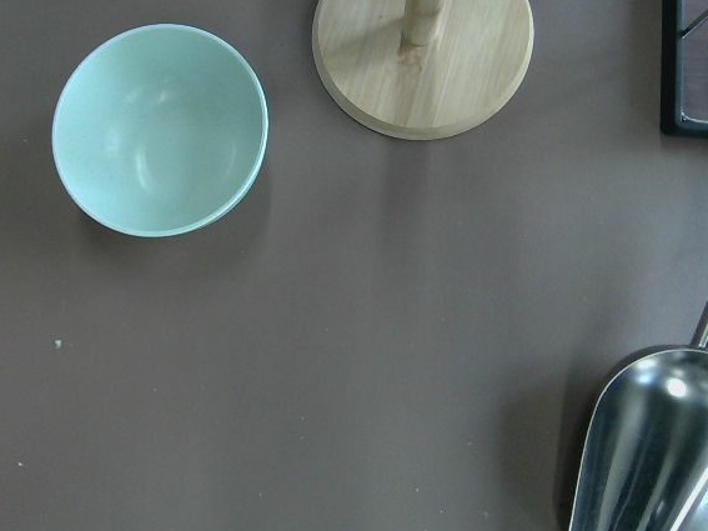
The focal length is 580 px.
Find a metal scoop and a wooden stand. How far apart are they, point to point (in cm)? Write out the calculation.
Metal scoop: at (642, 477), depth: about 33.0 cm
Wooden stand: at (423, 36), depth: about 38.0 cm
Difference in the image plane: about 29.4 cm
Depth difference = 38.0 - 33.0 = 5.0 cm
Distance = sqrt(difference in the image plane^2 + depth difference^2) = sqrt(29.4^2 + 5.0^2) = 29.8 cm
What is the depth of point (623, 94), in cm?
38.6
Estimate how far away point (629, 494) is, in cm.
33.0
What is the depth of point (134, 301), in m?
0.394
